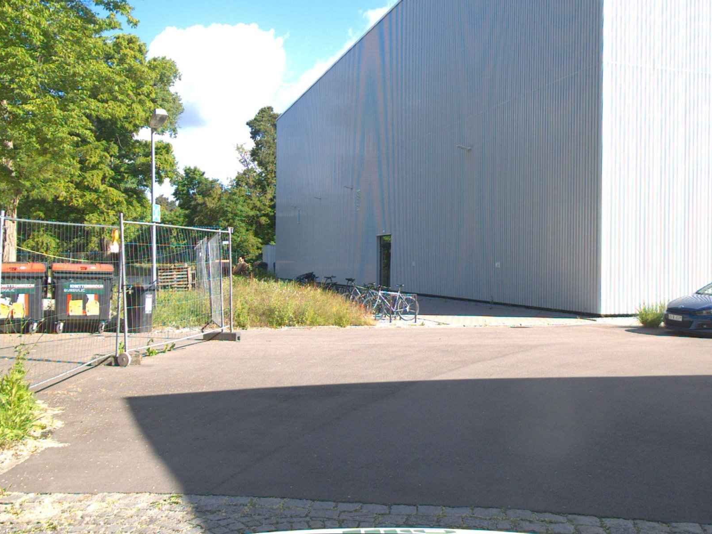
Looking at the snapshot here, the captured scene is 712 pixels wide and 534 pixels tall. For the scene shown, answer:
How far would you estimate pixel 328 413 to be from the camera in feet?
23.2

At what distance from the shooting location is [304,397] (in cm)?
804

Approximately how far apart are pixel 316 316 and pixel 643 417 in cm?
1126

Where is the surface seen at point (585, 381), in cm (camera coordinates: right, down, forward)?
(305, 144, 951)

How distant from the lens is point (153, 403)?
7.93m

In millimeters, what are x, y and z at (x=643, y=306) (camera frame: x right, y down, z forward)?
(7569, 1001, 18873)

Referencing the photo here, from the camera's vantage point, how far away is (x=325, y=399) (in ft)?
25.8

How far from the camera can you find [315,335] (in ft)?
49.8

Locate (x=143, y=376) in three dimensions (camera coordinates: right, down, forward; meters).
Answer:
(-2.85, 1.40, 9.69)

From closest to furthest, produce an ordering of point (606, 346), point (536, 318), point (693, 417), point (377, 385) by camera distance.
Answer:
1. point (693, 417)
2. point (377, 385)
3. point (606, 346)
4. point (536, 318)

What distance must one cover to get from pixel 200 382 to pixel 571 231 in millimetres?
16328

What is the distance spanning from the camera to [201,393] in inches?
331

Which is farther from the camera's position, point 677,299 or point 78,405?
point 677,299

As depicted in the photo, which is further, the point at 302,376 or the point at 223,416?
the point at 302,376

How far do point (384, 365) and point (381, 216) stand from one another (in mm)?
29598

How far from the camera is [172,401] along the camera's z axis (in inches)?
313

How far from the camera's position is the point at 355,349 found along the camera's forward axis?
12.3 metres

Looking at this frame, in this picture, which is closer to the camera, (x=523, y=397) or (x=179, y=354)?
(x=523, y=397)

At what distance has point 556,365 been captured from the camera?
11031 millimetres

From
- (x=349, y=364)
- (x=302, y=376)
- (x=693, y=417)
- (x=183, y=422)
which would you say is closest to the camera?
(x=183, y=422)

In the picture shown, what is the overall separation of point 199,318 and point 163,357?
6.29 m

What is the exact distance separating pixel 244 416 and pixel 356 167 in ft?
124

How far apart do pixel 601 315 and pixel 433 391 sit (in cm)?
1450
